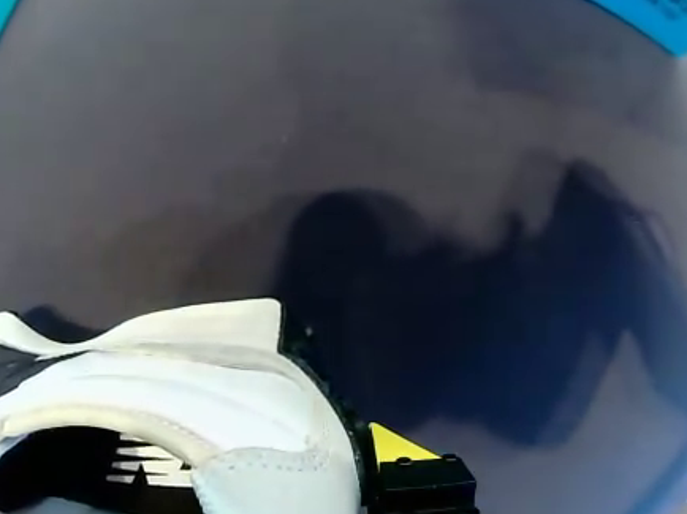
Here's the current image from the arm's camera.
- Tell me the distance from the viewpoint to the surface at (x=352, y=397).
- 15.3 cm.
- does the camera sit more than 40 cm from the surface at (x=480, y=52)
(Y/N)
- N.
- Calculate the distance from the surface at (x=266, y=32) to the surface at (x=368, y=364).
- 19.0 cm.
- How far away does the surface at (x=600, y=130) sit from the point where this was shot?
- 17.1 cm.
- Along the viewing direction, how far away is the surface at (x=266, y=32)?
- 15.5 cm.
